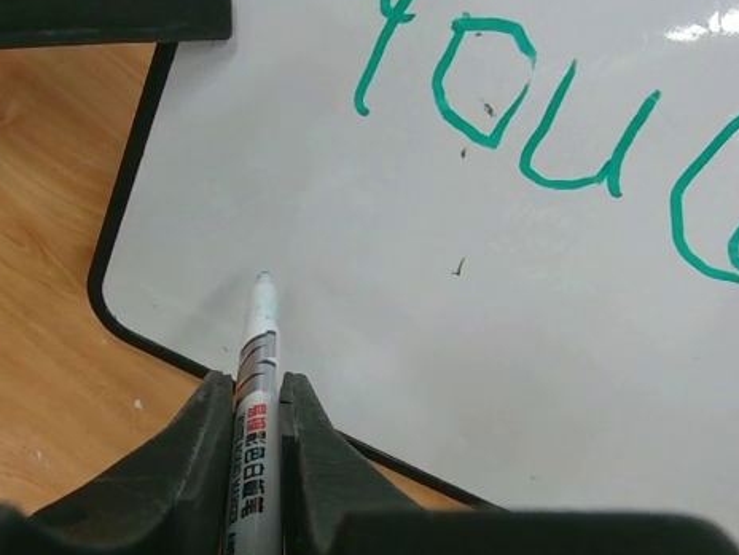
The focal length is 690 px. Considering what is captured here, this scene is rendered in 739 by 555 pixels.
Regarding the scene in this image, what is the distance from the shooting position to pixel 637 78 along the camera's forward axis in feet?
0.61

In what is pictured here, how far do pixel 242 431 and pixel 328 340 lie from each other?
4.63 inches

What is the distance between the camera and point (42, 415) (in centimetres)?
24.1

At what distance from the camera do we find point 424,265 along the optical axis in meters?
0.22

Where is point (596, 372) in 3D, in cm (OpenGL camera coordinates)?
(7.1, -3.0, -22.7)

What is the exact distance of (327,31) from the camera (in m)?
0.19

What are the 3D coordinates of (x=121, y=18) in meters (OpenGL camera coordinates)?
(-0.062, 0.065, -0.168)

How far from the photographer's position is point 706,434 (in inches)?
9.15

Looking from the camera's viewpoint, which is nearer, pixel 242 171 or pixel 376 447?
pixel 242 171

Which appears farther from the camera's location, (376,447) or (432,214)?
(376,447)

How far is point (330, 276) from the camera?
22.2 centimetres

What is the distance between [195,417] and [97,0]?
11.1 cm

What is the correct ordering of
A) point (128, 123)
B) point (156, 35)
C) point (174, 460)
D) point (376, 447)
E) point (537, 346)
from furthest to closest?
point (128, 123)
point (376, 447)
point (537, 346)
point (156, 35)
point (174, 460)

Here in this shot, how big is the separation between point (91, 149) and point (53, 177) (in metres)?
0.02

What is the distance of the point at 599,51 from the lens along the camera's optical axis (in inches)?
7.28

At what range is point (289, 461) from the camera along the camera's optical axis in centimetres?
10.2

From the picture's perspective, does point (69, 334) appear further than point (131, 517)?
Yes

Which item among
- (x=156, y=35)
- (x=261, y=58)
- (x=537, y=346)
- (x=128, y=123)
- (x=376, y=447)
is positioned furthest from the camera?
(x=128, y=123)

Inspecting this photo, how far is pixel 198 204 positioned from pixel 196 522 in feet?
0.49

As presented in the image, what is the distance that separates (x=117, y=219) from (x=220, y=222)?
0.118 ft

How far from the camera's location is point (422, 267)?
0.22m

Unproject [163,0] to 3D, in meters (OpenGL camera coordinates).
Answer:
(-0.053, 0.071, -0.172)

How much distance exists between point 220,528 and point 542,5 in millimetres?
149
